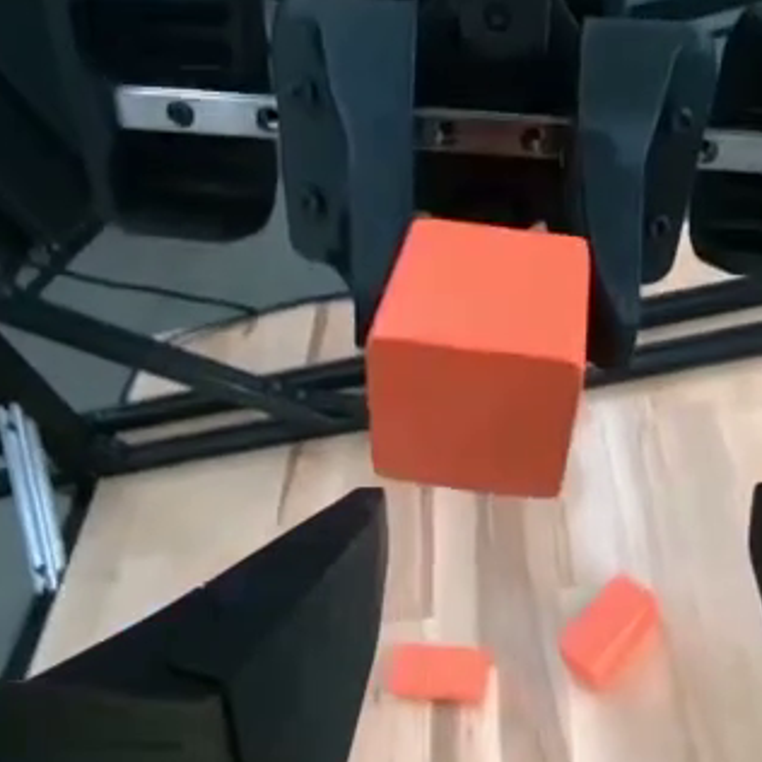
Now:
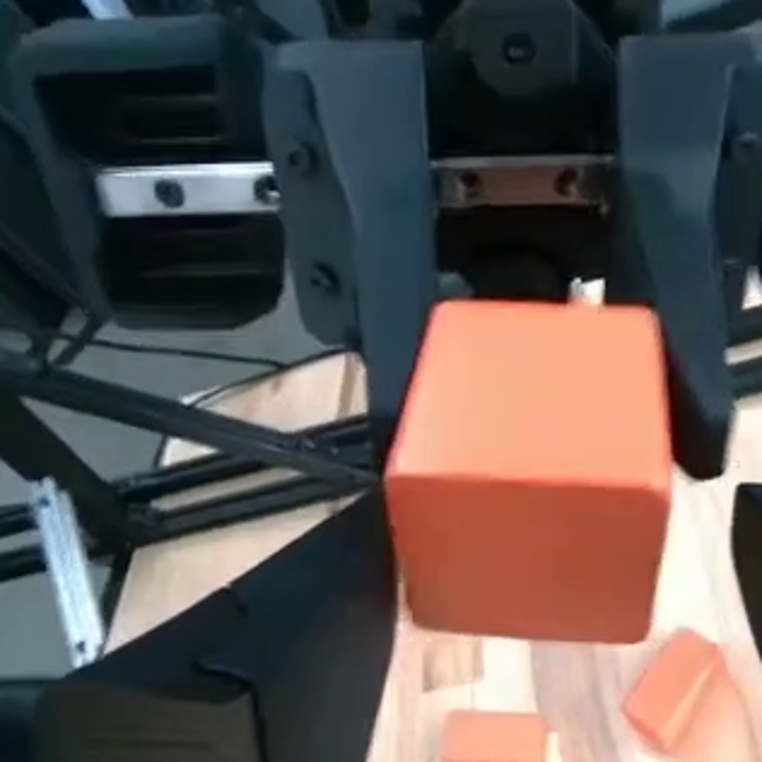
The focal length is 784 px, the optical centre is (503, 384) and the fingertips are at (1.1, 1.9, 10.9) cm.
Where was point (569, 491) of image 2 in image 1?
[506, 360]
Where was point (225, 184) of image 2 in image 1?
[231, 110]
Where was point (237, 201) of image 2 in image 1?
[240, 126]
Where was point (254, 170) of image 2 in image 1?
[257, 100]
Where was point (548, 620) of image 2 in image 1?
[482, 466]
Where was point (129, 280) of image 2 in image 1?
[134, 189]
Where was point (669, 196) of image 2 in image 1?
[612, 152]
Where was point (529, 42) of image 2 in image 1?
[506, 12]
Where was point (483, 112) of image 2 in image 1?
[464, 69]
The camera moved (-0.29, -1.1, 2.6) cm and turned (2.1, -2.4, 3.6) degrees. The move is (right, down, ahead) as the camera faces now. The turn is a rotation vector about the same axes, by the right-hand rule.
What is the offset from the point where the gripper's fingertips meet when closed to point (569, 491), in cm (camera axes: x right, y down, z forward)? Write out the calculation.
Match in image 1: (506, 360)
Lens distortion: small
Without the rotation = (506, 360) rotated by (-2.1, 2.4, -3.6) degrees = (538, 388)
Parallax in y = 388 - 491 = -103 px
Pixels from centre = 388 - 384 = 4 px
Depth = (focal length × move down - pixels from centre × move ahead) / parallax = (784 × (-1.1) - 4 × 2.6) / (-103) = (-862.4 - 10.4) / (-103) = -872.8 / (-103) = 8.5 cm
Right of the camera = (x - centre x) × depth / focal length = (569 - 503) × 8.5 / 784 = 0.7 cm
Down from the camera = (y - centre y) × depth / focal length = (491 - 384) × 8.5 / 784 = 1.2 cm
From the fingertips = (right, down, depth) - fingertips = (0.7, 1.2, 8.5) - (1.1, 1.9, 10.9) = (-0.4, -0.7, -2.4) cm
Between the fingers? maybe
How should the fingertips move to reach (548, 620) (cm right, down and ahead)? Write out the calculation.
Match in image 1: (482, 466)
Lens distortion: small
Without the rotation = (482, 466) rotated by (-2.1, 2.4, -3.6) degrees = (521, 495)
Parallax in y = 495 - 620 = -125 px
Pixels from centre = 495 - 384 = 111 px
Depth = (focal length × move down - pixels from centre × move ahead) / parallax = (784 × (-1.1) - 111 × 2.6) / (-125) = (-862.4 - 288.6) / (-125) = -1151 / (-125) = 9.2 cm
Right of the camera = (x - centre x) × depth / focal length = (548 - 503) × 9.2 / 784 = 0.5 cm
Down from the camera = (y - centre y) × depth / focal length = (620 - 384) × 9.2 / 784 = 2.8 cm
From the fingertips = (right, down, depth) - fingertips = (0.5, 2.8, 9.2) - (1.1, 1.9, 10.9) = (-0.6, 0.9, -1.7) cm
Between the fingers? yes
